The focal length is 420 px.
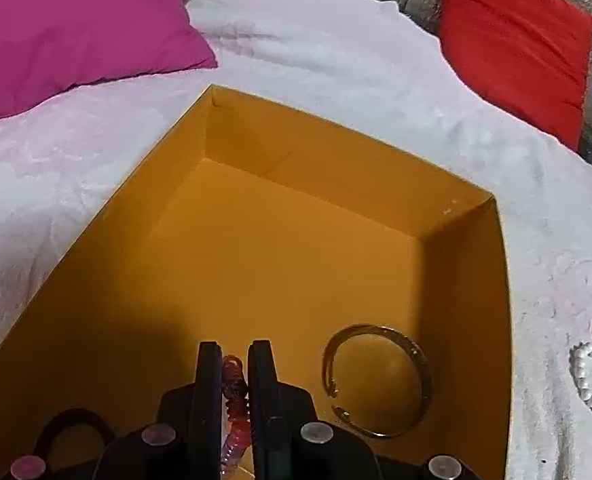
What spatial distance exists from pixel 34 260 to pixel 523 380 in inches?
12.83

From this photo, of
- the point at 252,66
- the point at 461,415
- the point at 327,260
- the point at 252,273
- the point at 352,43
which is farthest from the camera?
the point at 352,43

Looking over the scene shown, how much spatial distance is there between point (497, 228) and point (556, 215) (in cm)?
27.1

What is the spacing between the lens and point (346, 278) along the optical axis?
252mm

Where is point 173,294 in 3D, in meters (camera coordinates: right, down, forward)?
(-0.064, 0.029, 0.211)

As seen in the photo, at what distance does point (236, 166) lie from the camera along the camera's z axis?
28.8cm

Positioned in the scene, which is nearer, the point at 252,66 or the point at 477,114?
the point at 252,66

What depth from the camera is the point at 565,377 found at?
26.3 cm

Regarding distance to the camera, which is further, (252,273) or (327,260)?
(327,260)

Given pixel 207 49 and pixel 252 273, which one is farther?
pixel 207 49

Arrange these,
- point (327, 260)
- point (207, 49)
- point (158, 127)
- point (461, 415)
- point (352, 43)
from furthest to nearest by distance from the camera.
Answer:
point (352, 43), point (207, 49), point (158, 127), point (327, 260), point (461, 415)

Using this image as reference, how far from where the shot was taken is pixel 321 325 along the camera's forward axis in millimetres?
223

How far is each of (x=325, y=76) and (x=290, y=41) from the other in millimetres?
70

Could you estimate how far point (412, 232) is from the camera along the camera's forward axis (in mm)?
291

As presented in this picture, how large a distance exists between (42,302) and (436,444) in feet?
0.65

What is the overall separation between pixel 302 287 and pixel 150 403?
10.8cm

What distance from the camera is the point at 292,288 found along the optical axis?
23.5 cm

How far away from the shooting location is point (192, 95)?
14.61 inches

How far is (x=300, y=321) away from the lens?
0.727ft

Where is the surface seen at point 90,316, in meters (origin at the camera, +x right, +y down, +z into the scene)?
(-0.098, 0.037, 0.181)

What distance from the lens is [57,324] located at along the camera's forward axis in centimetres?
14.9

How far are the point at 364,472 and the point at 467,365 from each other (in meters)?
0.16

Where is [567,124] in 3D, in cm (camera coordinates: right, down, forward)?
(60.9, -25.0, 75.4)
